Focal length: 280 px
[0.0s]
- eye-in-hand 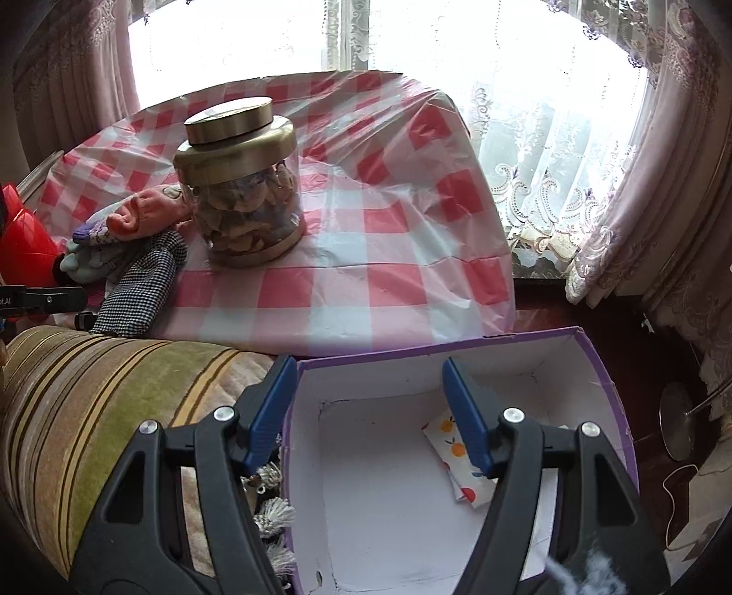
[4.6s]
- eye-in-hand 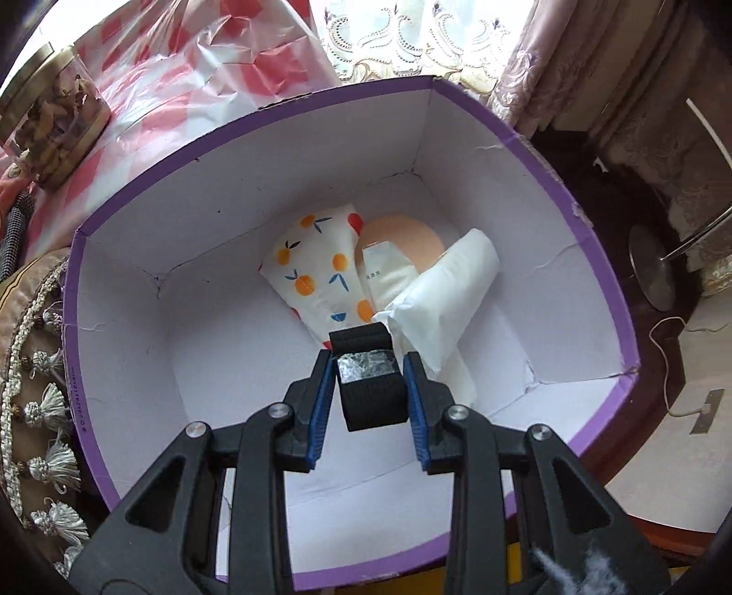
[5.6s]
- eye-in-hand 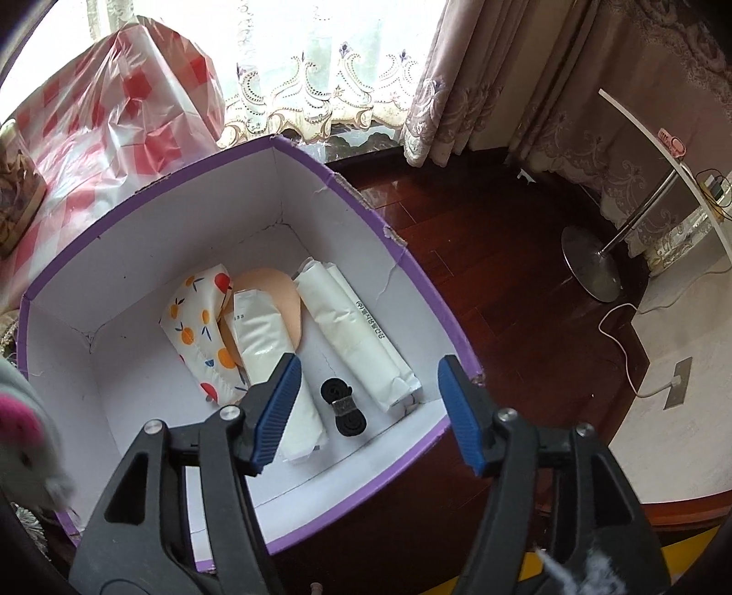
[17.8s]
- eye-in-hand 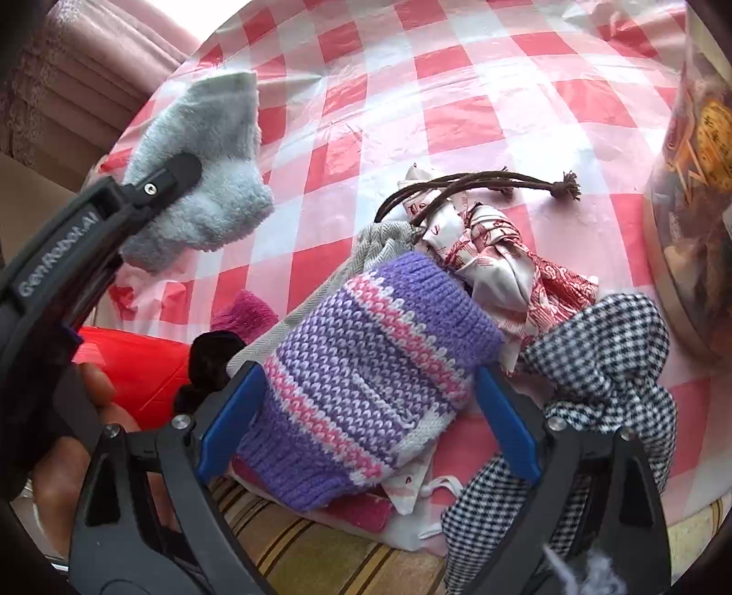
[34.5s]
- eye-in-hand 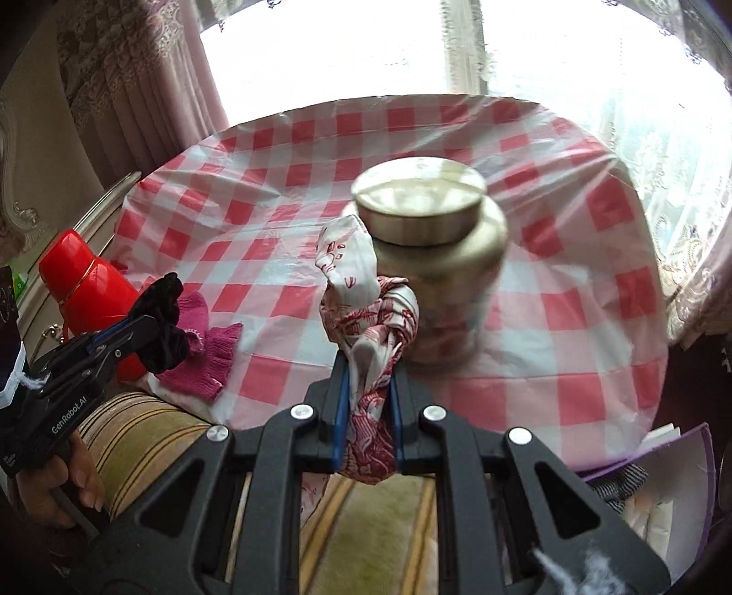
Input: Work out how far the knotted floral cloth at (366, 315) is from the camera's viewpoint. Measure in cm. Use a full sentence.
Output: The knotted floral cloth at (366, 315) appears at a camera distance of 11.2 centimetres.
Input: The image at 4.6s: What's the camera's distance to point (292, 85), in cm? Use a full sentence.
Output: Relative to the camera, point (292, 85) sits at a depth of 18.0 centimetres.
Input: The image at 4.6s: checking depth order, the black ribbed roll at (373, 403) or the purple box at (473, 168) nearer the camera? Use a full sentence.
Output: The black ribbed roll at (373, 403) and the purple box at (473, 168) differ in depth, and the closer of them is the black ribbed roll.
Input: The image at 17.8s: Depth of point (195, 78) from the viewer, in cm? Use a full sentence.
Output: The range from the camera to point (195, 78) is 30.1 centimetres.
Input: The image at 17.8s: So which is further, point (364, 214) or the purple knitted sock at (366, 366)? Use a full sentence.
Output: From the camera's viewpoint, the farther of point (364, 214) and the purple knitted sock at (366, 366) is point (364, 214).
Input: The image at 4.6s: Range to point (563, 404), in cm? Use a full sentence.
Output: The estimated depth of point (563, 404) from the camera is 14.0 centimetres.
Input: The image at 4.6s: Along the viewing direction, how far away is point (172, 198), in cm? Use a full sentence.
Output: The estimated depth of point (172, 198) from the camera is 16.1 centimetres.
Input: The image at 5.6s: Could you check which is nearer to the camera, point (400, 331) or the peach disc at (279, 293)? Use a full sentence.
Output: Comparing point (400, 331) and the peach disc at (279, 293), the smaller distance from the camera belongs to point (400, 331).
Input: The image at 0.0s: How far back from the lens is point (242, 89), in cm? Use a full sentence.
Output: The range from the camera to point (242, 89) is 52.1 centimetres.
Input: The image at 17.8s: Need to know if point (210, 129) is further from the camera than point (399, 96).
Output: no
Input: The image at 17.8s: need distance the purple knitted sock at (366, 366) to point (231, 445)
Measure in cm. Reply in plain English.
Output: Straight-line distance, the purple knitted sock at (366, 366) to point (231, 445): 5.9 centimetres.
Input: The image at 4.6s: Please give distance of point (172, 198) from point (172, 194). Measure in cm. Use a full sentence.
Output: Point (172, 198) and point (172, 194) are 0.4 centimetres apart.
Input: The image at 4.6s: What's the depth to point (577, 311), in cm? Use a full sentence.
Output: Point (577, 311) appears at a camera distance of 14.5 centimetres.
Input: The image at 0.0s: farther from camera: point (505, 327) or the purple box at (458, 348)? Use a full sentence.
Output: Between the purple box at (458, 348) and point (505, 327), the one that lies farther from the camera is point (505, 327).
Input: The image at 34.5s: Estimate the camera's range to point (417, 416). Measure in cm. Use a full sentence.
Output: The estimated depth of point (417, 416) from the camera is 8.1 centimetres.
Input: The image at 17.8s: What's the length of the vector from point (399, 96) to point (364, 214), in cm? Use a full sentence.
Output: A string stretched from point (399, 96) to point (364, 214) would measure 13.2 centimetres.
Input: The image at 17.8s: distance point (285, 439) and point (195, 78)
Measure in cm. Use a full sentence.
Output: distance from point (285, 439) to point (195, 78) is roughly 52.2 centimetres
